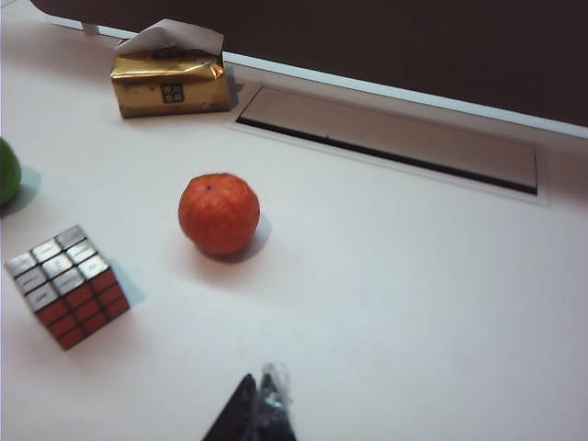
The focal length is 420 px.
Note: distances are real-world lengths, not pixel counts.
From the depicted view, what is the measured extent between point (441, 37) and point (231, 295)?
39.2 centimetres

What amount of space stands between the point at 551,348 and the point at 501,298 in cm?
5.5

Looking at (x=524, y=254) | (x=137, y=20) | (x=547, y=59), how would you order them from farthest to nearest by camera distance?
(x=137, y=20) → (x=547, y=59) → (x=524, y=254)

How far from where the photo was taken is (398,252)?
40.6cm

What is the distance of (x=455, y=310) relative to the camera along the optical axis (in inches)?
14.38

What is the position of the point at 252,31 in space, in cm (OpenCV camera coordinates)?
(-6.5, -26.0, 58.2)

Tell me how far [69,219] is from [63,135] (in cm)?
14.5

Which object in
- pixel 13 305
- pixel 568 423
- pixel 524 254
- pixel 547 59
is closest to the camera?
pixel 568 423

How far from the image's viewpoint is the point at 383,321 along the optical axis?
0.35 meters

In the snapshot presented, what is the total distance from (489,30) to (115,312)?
491 mm

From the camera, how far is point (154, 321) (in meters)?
0.35

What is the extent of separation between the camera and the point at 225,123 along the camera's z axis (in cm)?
53.6

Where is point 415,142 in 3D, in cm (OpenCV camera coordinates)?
(14.6, -9.6, 52.6)

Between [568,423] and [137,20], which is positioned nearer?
[568,423]

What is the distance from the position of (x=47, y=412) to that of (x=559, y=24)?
1.964ft

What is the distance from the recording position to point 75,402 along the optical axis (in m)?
0.30

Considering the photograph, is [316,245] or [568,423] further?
[316,245]

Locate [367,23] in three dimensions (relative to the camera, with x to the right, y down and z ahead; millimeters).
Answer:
(84, -244, 523)

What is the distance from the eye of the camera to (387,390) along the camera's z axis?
0.32 meters

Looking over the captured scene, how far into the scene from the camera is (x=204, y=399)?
1.005 ft

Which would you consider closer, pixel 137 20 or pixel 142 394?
pixel 142 394

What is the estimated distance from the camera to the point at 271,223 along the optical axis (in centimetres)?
42.5

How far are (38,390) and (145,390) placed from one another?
7.8cm
